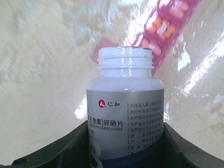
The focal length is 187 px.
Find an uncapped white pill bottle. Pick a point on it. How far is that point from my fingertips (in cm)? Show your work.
Where the fingertips would meet: at (127, 125), depth ≈ 14.8 cm
Uncapped white pill bottle: at (125, 122), depth ≈ 10.2 cm
Ahead = object depth − fingertip depth = 10.2 − 14.8 = -4.6 cm
Right of the fingertips ≈ 0.1 cm
Down from the fingertips ≈ -0.9 cm
Total distance = √(ahead² + right² + down²) = √((-4.6)² + 0.1² + (-0.9)²) = 4.7 cm
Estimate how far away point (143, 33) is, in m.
0.218
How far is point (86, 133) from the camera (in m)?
0.122
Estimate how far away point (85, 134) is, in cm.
11.9
